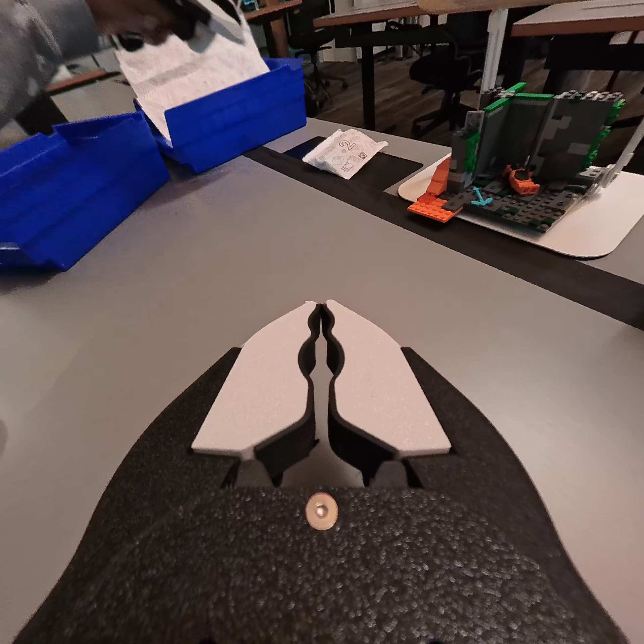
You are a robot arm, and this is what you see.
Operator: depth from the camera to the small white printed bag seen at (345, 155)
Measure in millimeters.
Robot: 410
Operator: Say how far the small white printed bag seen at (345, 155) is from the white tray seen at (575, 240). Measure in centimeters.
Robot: 31.2
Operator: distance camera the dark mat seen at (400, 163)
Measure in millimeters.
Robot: 403
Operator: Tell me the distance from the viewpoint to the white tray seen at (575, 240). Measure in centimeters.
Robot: 24.7
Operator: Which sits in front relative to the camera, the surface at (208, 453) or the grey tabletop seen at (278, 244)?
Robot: surface at (208, 453)
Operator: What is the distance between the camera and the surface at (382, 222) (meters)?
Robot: 0.319
